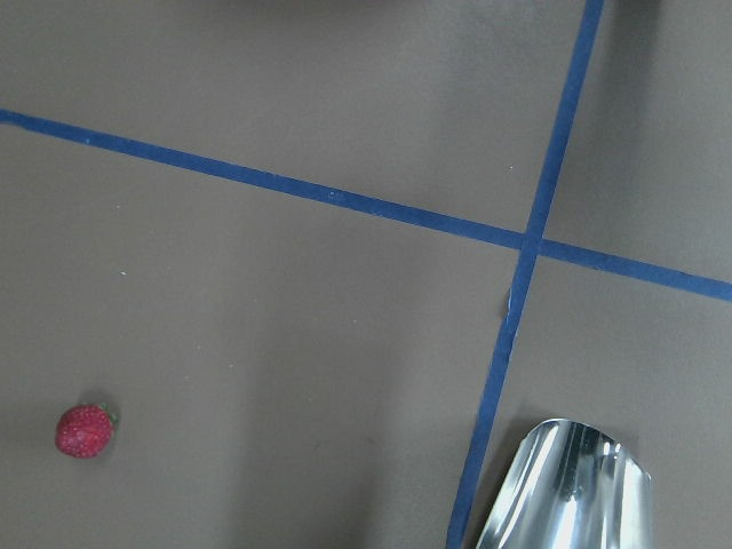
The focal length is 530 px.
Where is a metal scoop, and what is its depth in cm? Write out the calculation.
Pixel: (566, 486)
Opposite edges: (502, 483), (650, 483)
Size in the image = 650 − 502 = 148 px
Actual size ≈ 8.3 cm
Distance from the camera = focal length × actual size / size in the image = 530 × 8.3 / 148 = 29.7 cm
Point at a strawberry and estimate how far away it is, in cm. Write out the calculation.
Pixel: (86, 430)
Opposite edges: (86, 404), (86, 458)
Size in the image = 458 − 404 = 54 px
Actual size ≈ 3.2 cm
Distance from the camera = focal length × actual size / size in the image = 530 × 3.2 / 54 = 31.4 cm
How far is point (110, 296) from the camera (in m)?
0.336
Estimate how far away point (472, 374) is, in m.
0.312
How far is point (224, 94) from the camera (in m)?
0.330
